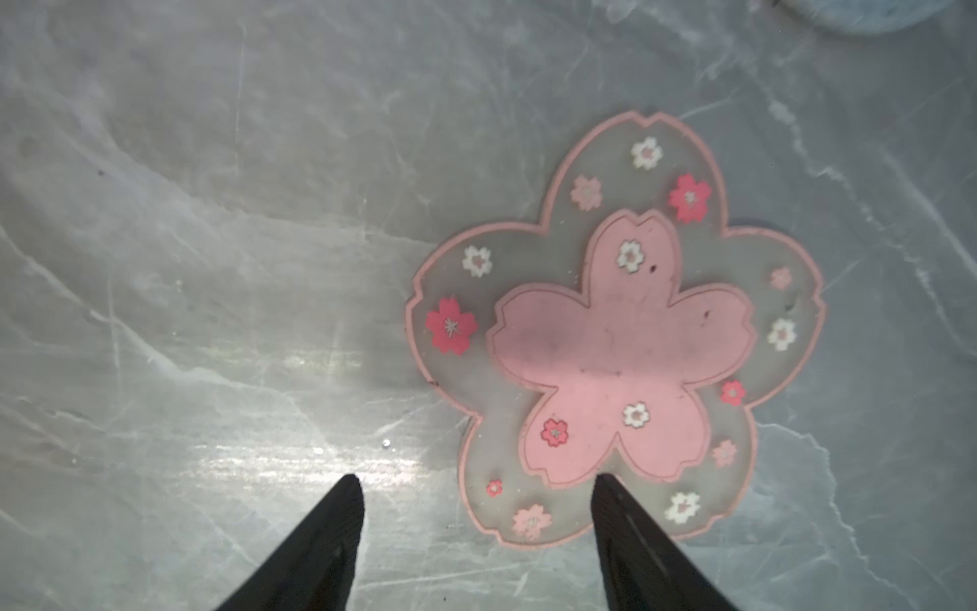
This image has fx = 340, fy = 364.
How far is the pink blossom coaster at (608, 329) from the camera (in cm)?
12.2
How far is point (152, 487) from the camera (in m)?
0.120
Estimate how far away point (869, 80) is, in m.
0.120
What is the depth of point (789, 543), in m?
0.152
